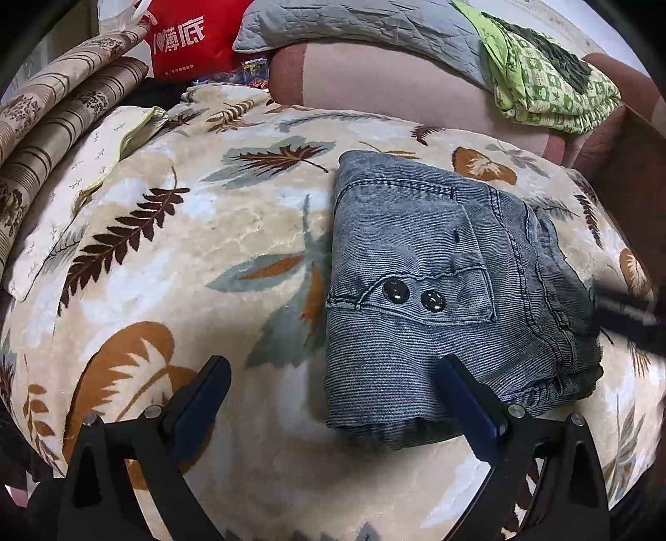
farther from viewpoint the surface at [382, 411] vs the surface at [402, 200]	the surface at [402, 200]
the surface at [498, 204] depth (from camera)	7 inches
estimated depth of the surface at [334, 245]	7 inches
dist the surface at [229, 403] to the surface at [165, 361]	2 inches
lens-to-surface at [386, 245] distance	6 inches
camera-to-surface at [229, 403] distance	5 inches
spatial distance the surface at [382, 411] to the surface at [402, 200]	6 inches
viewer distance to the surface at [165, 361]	5 inches
